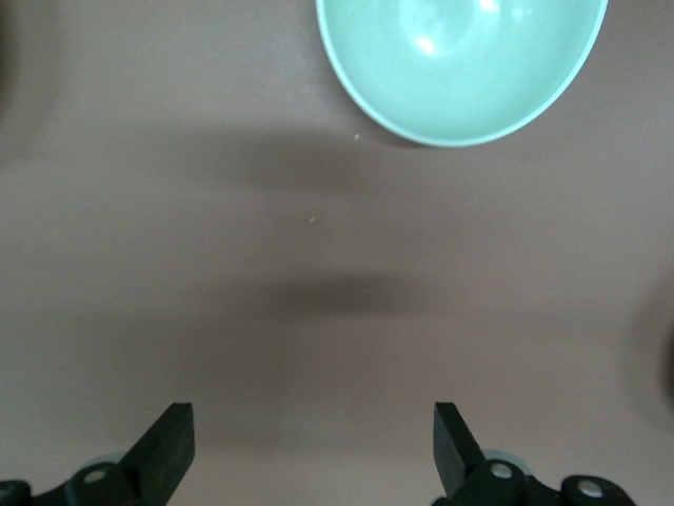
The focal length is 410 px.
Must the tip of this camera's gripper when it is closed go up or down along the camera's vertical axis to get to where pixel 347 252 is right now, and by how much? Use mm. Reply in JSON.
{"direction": "up", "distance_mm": 66}

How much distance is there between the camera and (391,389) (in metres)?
0.322

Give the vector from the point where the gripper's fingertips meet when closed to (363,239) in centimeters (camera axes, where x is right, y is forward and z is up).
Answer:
(2.6, 11.4, 7.4)

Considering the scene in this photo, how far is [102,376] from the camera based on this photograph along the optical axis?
30.7cm

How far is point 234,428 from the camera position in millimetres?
328

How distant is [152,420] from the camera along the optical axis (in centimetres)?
32.2

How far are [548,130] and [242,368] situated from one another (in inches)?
10.60

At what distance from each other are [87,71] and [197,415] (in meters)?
0.252

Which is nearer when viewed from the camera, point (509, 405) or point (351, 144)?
point (351, 144)

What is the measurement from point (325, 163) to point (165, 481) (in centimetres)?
19.2

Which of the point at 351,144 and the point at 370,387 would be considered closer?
the point at 351,144

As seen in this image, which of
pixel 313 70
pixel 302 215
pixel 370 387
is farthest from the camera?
pixel 370 387

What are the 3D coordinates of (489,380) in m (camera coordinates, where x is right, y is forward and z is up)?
(0.118, 0.323, -0.097)

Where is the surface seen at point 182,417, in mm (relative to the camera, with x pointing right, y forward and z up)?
(-54, 140, -55)

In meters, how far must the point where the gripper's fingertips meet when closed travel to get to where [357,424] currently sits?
0.185

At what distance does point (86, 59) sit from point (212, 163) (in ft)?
0.292

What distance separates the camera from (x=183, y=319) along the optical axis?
29.3 cm

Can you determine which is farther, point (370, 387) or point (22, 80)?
point (370, 387)

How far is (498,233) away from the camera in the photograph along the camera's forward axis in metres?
0.281

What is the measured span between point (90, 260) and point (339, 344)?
0.183 meters

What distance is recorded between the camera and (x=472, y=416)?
1.099ft

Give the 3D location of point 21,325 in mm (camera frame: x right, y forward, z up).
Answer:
(-228, 289, -48)

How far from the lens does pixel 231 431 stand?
32.9 centimetres

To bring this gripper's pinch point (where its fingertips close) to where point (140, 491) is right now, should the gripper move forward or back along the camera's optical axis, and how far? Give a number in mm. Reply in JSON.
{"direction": "back", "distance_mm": 53}

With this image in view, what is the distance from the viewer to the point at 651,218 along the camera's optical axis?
11.08 inches

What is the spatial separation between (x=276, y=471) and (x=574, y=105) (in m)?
0.355

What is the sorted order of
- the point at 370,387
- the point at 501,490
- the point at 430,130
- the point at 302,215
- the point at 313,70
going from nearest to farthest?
1. the point at 501,490
2. the point at 430,130
3. the point at 313,70
4. the point at 302,215
5. the point at 370,387
